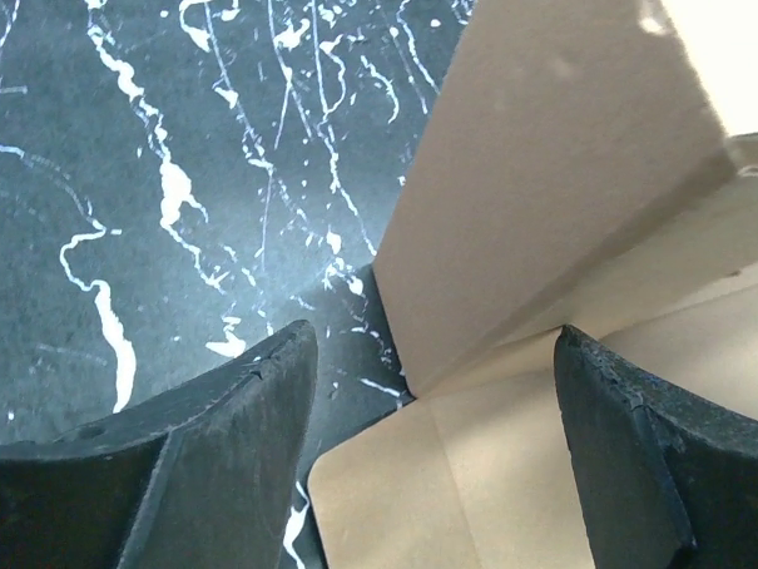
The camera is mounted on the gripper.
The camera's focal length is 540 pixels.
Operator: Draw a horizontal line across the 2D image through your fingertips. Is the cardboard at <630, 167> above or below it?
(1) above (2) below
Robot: (1) above
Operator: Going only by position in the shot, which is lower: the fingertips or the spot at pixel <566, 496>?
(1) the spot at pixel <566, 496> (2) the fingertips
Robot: (1) the spot at pixel <566, 496>
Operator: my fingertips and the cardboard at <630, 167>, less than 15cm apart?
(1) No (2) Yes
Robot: (2) Yes
